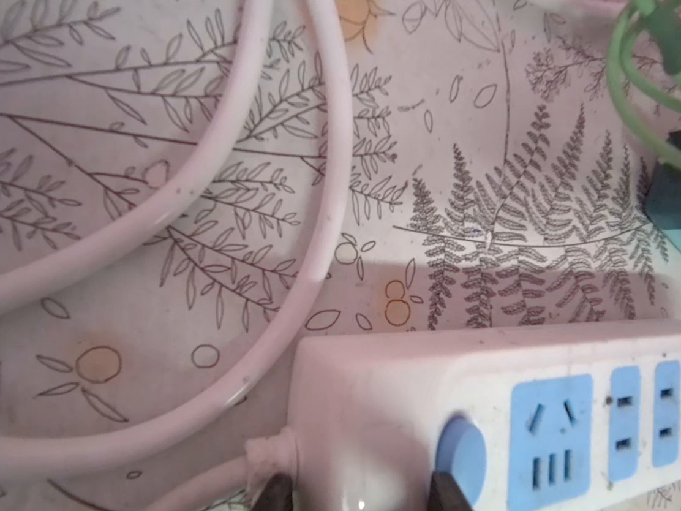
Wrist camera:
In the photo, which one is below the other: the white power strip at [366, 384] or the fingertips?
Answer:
The fingertips
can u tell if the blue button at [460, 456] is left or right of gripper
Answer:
Right
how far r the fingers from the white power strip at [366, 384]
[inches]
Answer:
Roughly 1.2 in
